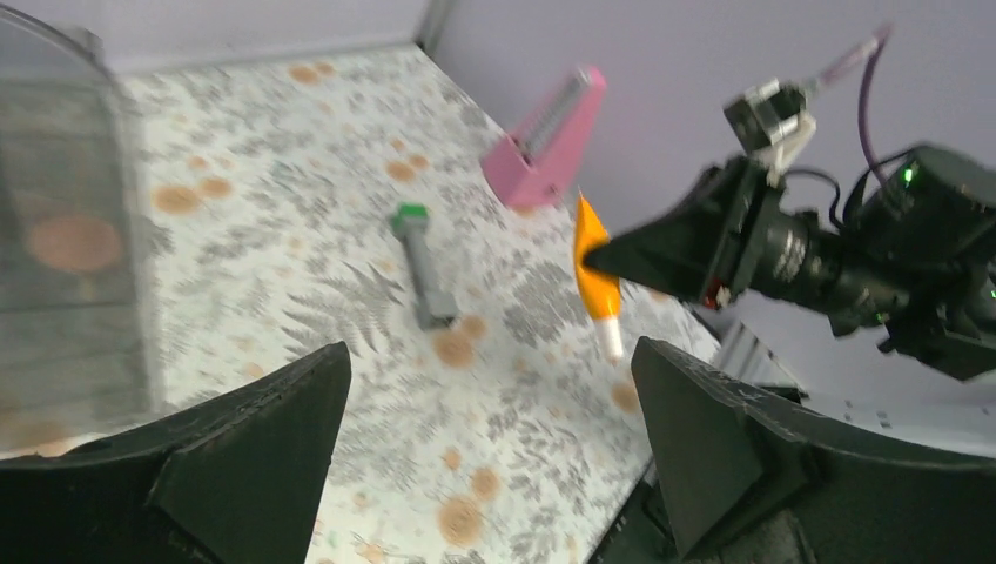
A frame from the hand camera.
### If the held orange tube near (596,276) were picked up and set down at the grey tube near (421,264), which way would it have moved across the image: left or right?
Left

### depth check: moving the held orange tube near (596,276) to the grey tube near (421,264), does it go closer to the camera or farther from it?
Farther

